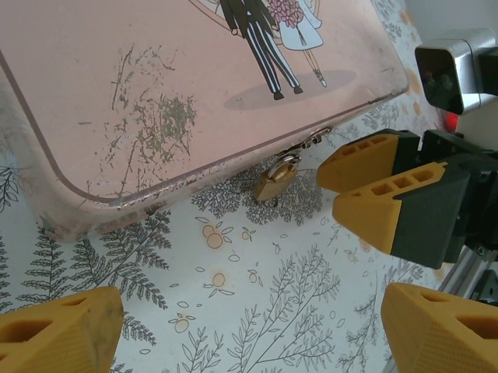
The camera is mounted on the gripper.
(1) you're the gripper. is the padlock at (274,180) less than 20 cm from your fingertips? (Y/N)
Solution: Y
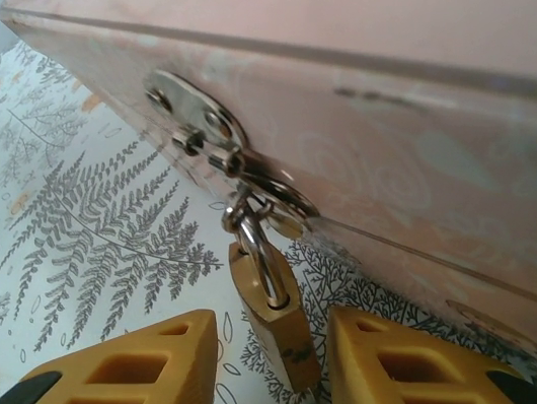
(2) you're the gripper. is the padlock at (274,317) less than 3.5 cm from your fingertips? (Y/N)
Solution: Y
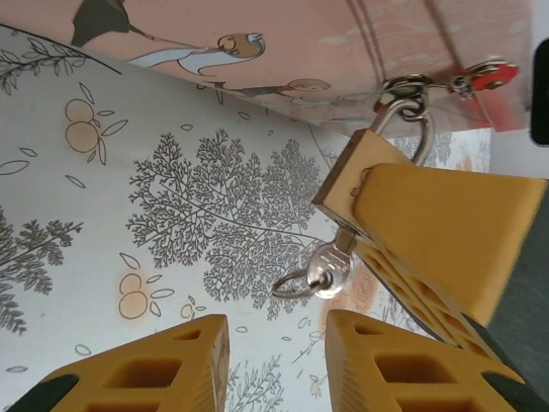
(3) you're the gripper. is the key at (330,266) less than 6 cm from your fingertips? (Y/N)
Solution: Y
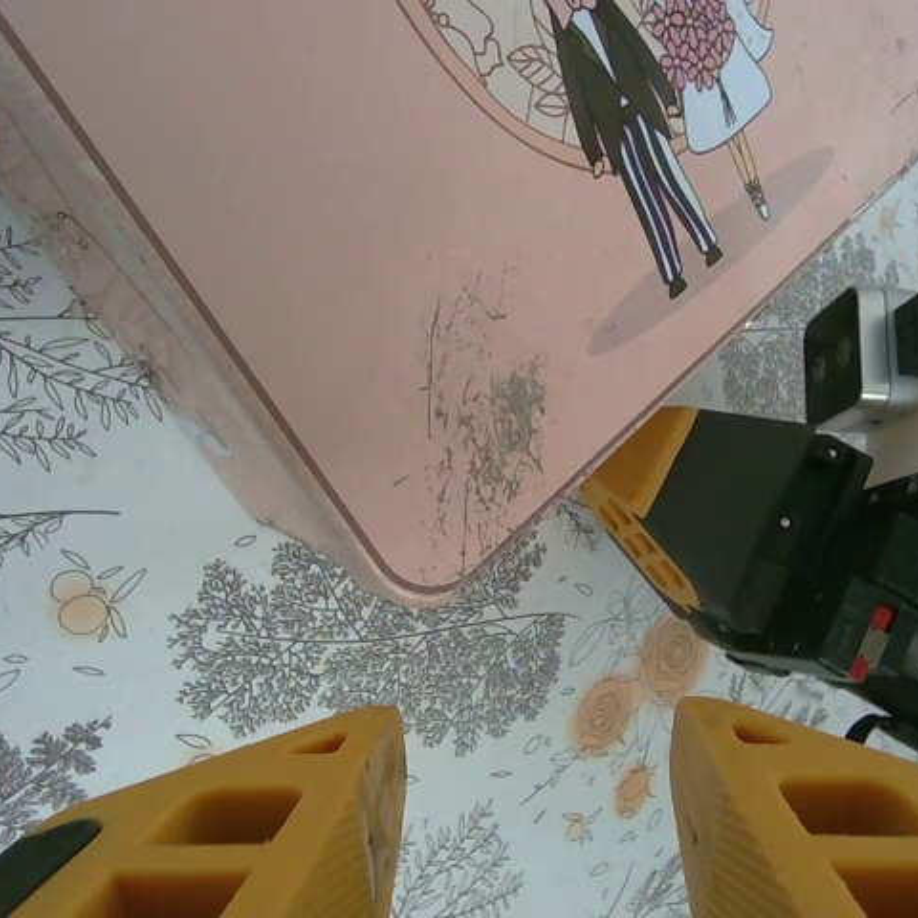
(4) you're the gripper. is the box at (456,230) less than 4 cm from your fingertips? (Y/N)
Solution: N
